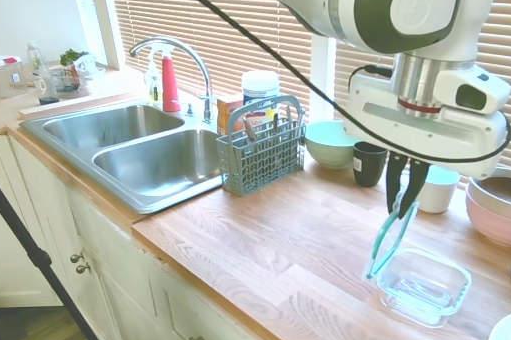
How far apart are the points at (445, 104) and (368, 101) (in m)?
0.098
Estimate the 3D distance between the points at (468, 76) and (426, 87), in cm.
4.2
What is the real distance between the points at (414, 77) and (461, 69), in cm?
4.7
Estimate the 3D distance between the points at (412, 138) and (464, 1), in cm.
15.6
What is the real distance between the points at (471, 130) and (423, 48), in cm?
10.5
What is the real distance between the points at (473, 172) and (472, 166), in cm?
0.8
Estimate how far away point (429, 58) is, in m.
0.409
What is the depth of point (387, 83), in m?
0.490
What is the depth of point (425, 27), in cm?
35.7
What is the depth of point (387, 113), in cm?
49.4
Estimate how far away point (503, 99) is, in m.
0.398
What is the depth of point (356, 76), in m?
0.515
